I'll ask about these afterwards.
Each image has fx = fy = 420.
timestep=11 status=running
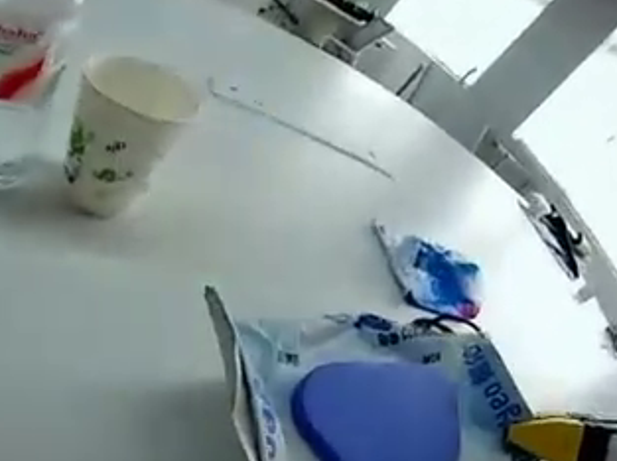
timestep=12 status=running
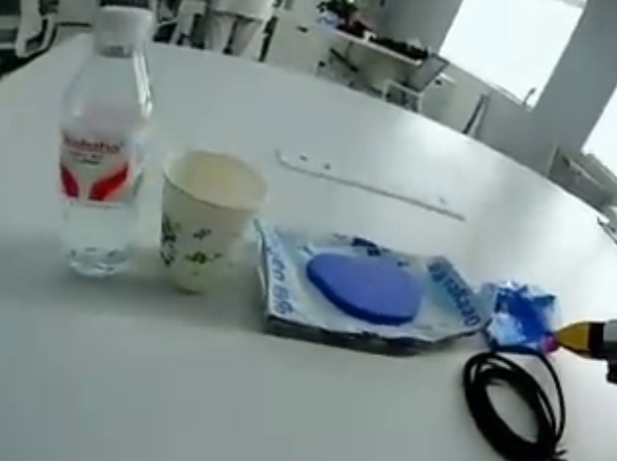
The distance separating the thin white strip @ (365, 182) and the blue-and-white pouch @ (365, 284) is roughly twenty-four centimetres.
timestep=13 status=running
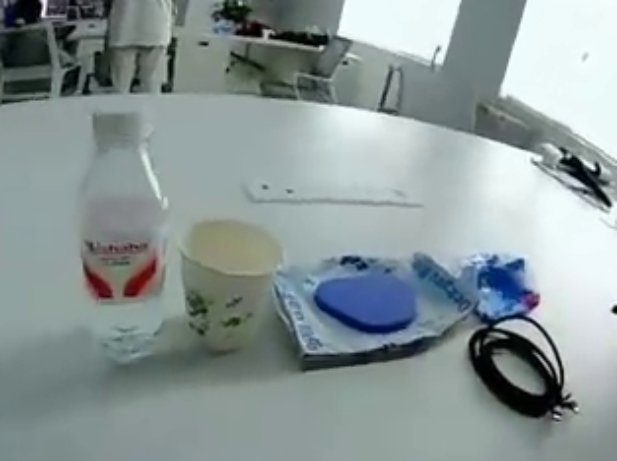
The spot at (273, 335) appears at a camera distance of thirty-two centimetres.
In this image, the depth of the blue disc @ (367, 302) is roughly thirty-seven centimetres.
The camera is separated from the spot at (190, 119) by seventy-nine centimetres.
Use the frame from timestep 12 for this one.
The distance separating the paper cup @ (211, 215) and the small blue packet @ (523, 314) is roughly thirty-six centimetres.
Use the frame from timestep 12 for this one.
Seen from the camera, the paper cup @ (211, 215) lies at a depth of twenty-four centimetres.
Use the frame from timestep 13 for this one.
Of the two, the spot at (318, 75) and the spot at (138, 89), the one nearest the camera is the spot at (138, 89).
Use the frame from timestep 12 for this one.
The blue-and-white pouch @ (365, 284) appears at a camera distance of thirty-four centimetres.
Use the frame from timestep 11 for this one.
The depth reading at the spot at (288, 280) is twenty-nine centimetres.
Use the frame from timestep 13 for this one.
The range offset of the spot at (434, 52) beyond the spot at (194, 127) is two hundred forty-two centimetres.
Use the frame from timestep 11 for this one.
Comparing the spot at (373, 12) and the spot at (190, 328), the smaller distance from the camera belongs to the spot at (190, 328).
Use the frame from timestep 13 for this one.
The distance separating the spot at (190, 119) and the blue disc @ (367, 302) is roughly fifty-eight centimetres.
